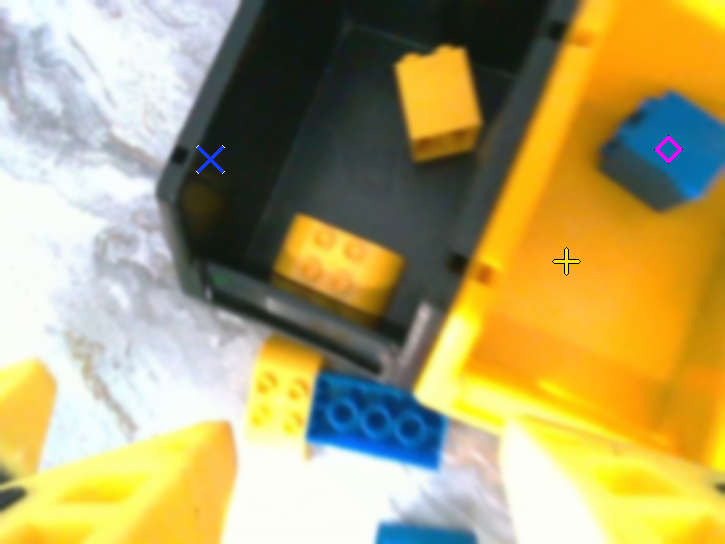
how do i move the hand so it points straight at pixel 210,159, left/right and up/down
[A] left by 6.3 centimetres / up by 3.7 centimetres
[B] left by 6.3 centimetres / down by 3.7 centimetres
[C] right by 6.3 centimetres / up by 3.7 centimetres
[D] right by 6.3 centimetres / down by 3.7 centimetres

A

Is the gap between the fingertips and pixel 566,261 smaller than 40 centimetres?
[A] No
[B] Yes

B

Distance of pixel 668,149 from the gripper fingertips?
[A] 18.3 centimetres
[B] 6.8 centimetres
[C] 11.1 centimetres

A

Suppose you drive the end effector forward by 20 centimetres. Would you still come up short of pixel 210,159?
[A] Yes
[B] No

B

